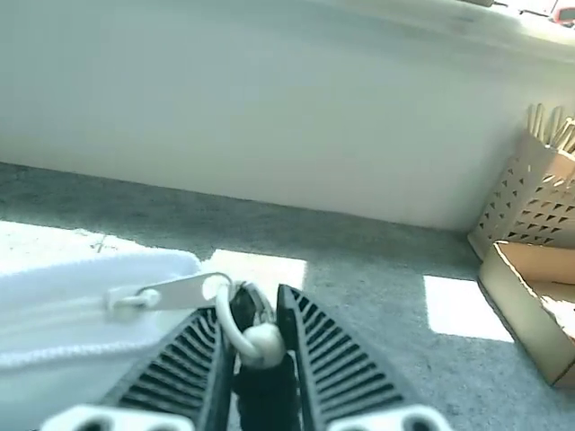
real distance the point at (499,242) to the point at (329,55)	29 cm
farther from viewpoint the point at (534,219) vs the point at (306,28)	the point at (534,219)
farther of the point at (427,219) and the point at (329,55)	the point at (427,219)
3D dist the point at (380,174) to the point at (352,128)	7 cm
